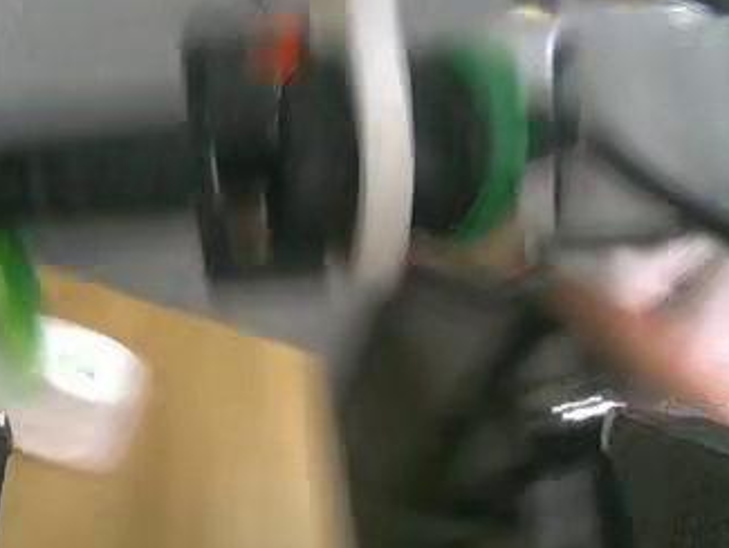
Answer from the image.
Camera-wise, the mosquito repellent heater @ (x=70, y=396) or point (x=398, y=234), which is closer? -> point (x=398, y=234)
Camera distance of point (x=647, y=470)? (in m) -> 0.100 m
How much distance separates the camera from point (x=611, y=144)? (in m) -> 0.225 m
Distance to point (x=61, y=434) exceeds distance to point (x=678, y=117) by how much? (in m) -> 0.159 m
Range to point (x=281, y=70)? (in m) -> 0.189 m
How far from the camera would you say point (x=526, y=221) is? (in m) -> 0.223 m
